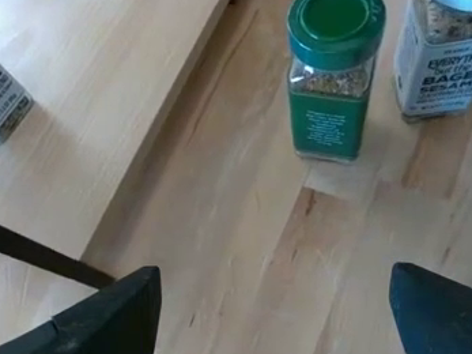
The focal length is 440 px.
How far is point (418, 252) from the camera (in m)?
0.26
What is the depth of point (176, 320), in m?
0.27
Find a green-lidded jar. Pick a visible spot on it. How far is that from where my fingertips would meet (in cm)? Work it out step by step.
Where the fingertips would meet: pixel (270, 286), depth ≈ 11.0 cm
Green-lidded jar: pixel (332, 71), depth ≈ 20.2 cm
Ahead = object depth − fingertip depth = 20.2 − 11.0 = 9.2 cm
Right of the fingertips ≈ 3.7 cm
Down from the fingertips ≈ -8.3 cm
Total distance = √(ahead² + right² + down²) = √(9.2² + 3.7² + (-8.3)²) = 12.9 cm
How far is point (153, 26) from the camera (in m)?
0.30
